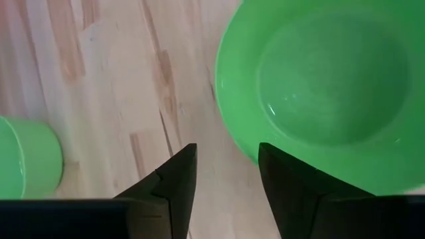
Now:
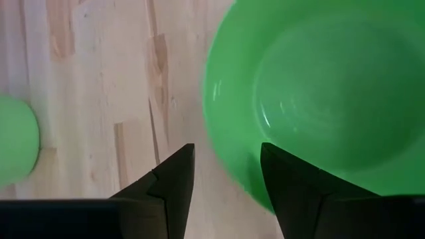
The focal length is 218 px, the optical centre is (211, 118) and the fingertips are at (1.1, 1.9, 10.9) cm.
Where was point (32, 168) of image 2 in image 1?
[59, 184]
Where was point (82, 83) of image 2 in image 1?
[96, 101]
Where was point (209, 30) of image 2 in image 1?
[206, 42]
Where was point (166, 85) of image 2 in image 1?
[173, 94]
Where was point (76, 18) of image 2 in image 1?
[83, 42]
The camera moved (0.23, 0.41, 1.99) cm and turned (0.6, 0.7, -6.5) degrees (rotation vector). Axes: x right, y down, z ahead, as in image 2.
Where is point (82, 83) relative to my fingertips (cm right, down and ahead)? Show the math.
Match in image 1: (96, 101)
Lens distortion: small
Without the rotation = (96, 101) rotated by (-0.6, -0.7, 6.5) degrees = (95, 90)
Shift in x = 95 - 82 = 13 px
Pixels from centre = 95 - 211 = -116 px
Depth = (focal length * move right - pixels from centre * move ahead) / shift = (218 * 0.23 - (-116) * 1.99) / 13 = (50.14 - (-230.84)) / 13 = 280.98 / 13 = 21.6 cm
Right of the camera = (x - centre x) * depth / focal length = (82 - 211) * 21.6 / 218 = -12.8 cm
Down from the camera = (y - centre y) * depth / focal length = (83 - 118) * 21.6 / 218 = -3.5 cm
Offset = (right, down, depth) - fingertips = (-12.8, -3.5, 21.6) - (1.1, 1.9, 10.9) = (-13.9, -5.4, 10.7) cm
Would closing now pinch that exact spot? no
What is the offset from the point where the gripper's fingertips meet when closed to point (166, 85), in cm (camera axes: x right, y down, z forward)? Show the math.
Match in image 1: (173, 94)
Lens distortion: small
Without the rotation = (173, 94) rotated by (-0.6, -0.7, 6.5) degrees = (173, 92)
Shift in x = 173 - 166 = 7 px, too small to triangulate
Depth by eye ~ 17.1 cm
Right of the camera = (x - centre x) * depth / focal length = (166 - 211) * 17.1 / 218 = -3.5 cm
Down from the camera = (y - centre y) * depth / focal length = (85 - 118) * 17.1 / 218 = -2.6 cm
Offset = (right, down, depth) - fingertips = (-3.5, -2.6, 17.1) - (1.1, 1.9, 10.9) = (-4.6, -4.5, 6.2) cm
Would closing now pinch that exact spot? no
